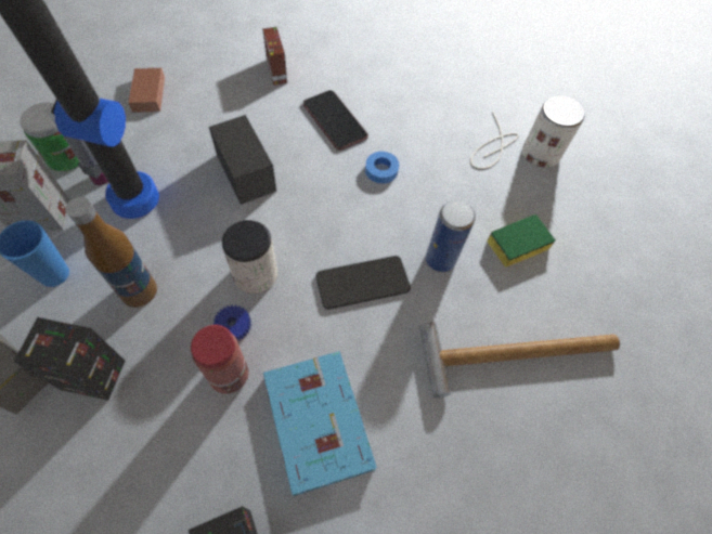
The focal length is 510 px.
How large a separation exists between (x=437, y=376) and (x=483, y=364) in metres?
0.087

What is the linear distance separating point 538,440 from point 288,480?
354 millimetres

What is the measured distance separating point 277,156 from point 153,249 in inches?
11.42

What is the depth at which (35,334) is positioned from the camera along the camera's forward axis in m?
0.637

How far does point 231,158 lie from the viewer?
866 millimetres

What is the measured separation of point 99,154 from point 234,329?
1.108 feet

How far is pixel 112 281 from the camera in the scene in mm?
723

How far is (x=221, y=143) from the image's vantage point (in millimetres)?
882

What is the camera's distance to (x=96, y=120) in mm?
698

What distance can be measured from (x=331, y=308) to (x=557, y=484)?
0.404 m

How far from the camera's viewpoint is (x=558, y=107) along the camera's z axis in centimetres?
90.7

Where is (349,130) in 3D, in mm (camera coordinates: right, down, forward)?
(-14, -265, 998)

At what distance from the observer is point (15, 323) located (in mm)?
779

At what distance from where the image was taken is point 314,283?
33.05 inches

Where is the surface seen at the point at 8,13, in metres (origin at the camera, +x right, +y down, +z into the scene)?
(-0.384, -0.280, 0.548)

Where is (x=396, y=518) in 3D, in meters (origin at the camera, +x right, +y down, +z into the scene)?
(0.052, 0.332, 0.674)

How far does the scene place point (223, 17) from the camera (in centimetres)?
116.4
